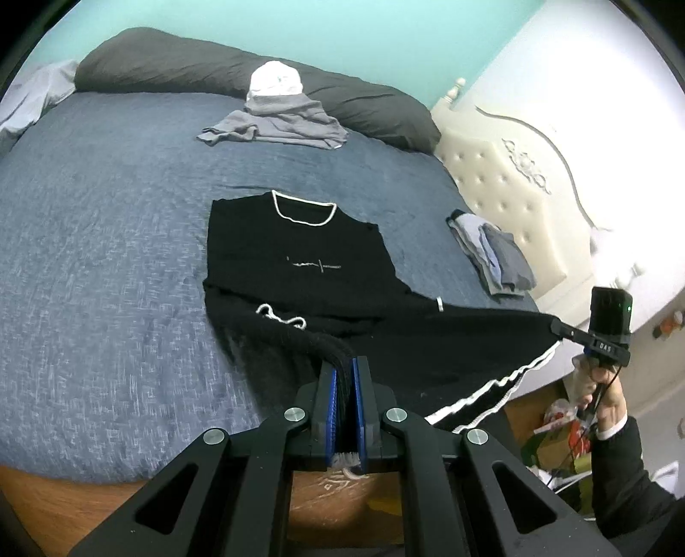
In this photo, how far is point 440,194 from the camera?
111.6 cm

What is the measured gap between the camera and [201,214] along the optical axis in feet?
1.454

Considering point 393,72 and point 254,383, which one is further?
point 393,72

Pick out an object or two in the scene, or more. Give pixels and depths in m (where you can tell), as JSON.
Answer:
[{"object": "blue bed", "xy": [107, 257]}, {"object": "black sweater", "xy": [300, 257], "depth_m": 0.500}]

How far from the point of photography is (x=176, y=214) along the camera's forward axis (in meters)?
0.412

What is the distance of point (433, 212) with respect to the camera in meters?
0.969

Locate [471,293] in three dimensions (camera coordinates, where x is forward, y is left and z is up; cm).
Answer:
(75.6, -39.8, -0.5)

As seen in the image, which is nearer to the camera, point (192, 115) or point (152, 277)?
point (152, 277)

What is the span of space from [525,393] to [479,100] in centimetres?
161.7

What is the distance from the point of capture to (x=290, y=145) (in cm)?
76.0

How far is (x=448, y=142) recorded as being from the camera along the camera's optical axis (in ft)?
4.158

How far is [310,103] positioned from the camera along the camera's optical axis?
825 mm

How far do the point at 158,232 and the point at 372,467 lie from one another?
481 millimetres

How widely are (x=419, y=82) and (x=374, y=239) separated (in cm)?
125.8

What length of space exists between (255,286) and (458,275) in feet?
2.084

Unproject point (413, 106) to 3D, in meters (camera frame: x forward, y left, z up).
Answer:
(1.110, -0.370, 0.977)

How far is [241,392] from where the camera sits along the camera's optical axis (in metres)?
0.320

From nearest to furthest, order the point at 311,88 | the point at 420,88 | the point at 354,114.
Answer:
the point at 311,88, the point at 354,114, the point at 420,88
